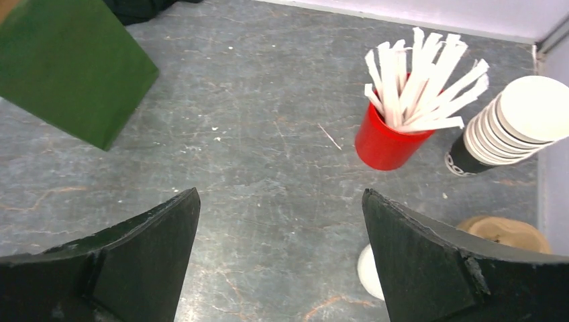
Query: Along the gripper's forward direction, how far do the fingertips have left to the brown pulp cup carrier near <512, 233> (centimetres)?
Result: 9.8 cm
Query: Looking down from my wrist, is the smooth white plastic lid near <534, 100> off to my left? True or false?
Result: false
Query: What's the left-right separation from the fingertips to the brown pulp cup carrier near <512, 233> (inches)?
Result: 12.9 in to the right
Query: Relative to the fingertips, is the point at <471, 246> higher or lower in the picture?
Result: lower
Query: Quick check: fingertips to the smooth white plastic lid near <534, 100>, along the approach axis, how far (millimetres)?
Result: 200 mm
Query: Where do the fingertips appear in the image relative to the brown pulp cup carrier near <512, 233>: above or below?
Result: above
